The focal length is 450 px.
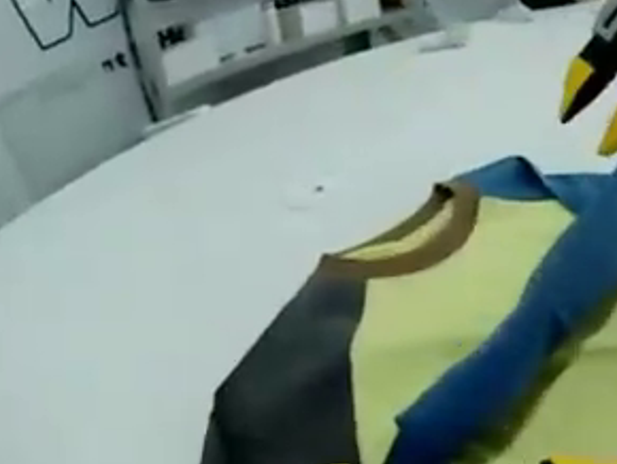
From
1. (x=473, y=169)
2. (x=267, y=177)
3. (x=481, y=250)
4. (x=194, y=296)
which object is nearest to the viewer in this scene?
(x=481, y=250)

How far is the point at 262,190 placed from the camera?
0.48m

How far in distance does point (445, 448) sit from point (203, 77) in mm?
2038

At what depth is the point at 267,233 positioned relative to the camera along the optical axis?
0.40m

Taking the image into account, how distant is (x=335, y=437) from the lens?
20.1 centimetres

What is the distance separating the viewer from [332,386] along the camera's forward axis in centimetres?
22.8

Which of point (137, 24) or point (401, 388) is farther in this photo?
point (137, 24)

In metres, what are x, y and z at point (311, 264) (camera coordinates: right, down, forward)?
(0.002, 0.024, 0.339)

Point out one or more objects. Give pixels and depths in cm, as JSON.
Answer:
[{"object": "blue sleeve", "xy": [537, 313], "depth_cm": 19.7}, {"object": "dark sleeve", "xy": [271, 431], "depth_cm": 21.3}, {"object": "round white table", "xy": [77, 324], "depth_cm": 37.6}]

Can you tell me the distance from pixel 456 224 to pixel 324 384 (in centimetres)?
15.6

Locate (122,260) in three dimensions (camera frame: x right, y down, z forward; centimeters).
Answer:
(-20.0, 2.6, 45.1)

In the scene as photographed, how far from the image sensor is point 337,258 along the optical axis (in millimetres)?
318

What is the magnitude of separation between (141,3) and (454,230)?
1.89 m

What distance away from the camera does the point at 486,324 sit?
0.760ft

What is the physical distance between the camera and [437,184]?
37.0 centimetres

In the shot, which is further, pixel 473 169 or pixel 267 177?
pixel 267 177

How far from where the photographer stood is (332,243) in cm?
35.5

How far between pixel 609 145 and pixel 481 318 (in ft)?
0.46
